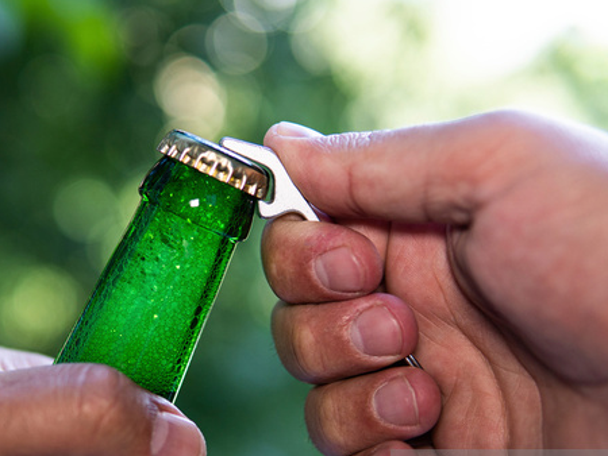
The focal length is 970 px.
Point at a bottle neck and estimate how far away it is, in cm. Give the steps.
Location: (199, 198)
Edges: (147, 174), (251, 223)
Apparent size = √((251 − 147)² + (223 − 174)²) = 115 px
True size ≈ 3.0 cm
Distance = focal length × true size / apparent size = 970 × 3.0 / 115 = 25.3 cm
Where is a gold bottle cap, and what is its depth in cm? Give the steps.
Location: (215, 162)
Edges: (164, 138), (268, 186)
Apparent size = √((268 − 164)² + (186 − 138)²) = 115 px
True size ≈ 3.0 cm
Distance = focal length × true size / apparent size = 970 × 3.0 / 115 = 25.3 cm
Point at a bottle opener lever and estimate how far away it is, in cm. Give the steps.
Location: (280, 192)
Edges: (234, 138), (420, 367)
Apparent size = √((420 − 234)² + (367 − 138)²) = 295 px
True size ≈ 8.6 cm
Distance = focal length × true size / apparent size = 970 × 8.6 / 295 = 28.3 cm
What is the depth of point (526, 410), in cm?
31.7
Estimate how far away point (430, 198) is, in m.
0.29
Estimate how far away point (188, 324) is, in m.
0.26
